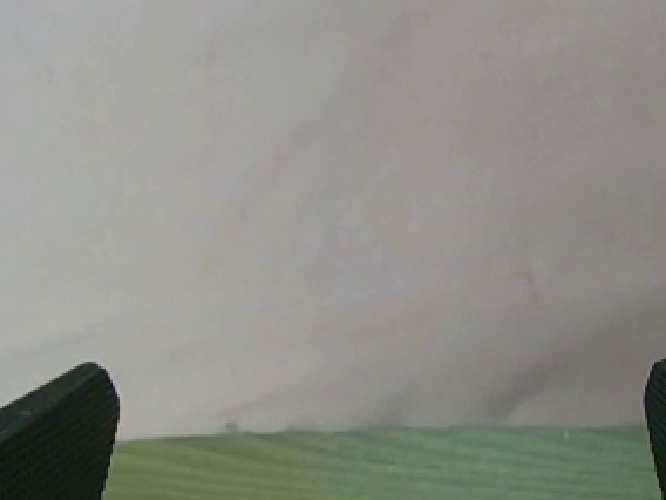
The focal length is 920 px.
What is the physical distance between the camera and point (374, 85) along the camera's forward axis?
0.765 feet

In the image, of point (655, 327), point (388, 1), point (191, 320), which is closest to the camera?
point (655, 327)

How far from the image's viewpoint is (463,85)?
0.22m

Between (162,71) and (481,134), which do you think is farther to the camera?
(162,71)

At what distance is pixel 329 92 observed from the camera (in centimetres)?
24.0

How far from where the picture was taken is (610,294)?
0.21 metres

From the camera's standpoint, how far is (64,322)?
30.3 cm

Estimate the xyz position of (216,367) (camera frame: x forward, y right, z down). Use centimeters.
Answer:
(27.2, -3.4, 3.4)

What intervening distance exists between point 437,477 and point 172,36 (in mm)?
142

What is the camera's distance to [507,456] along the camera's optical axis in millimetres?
227

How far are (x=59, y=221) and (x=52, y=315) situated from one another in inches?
1.23

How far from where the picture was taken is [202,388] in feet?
0.91

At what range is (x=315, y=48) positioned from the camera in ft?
0.79

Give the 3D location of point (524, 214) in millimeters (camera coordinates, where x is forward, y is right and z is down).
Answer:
(217, 46, -8)

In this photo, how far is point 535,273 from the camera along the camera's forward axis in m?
0.22

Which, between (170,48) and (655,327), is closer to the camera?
(655,327)

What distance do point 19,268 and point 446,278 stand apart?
154mm

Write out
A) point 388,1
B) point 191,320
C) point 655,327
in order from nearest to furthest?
point 655,327 → point 388,1 → point 191,320

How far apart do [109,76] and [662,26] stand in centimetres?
16.2

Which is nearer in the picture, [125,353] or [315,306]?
[315,306]

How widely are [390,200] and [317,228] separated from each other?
24 millimetres

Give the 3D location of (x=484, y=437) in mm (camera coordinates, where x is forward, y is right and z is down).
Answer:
(229, 38, 47)

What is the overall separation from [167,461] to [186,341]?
4.0cm
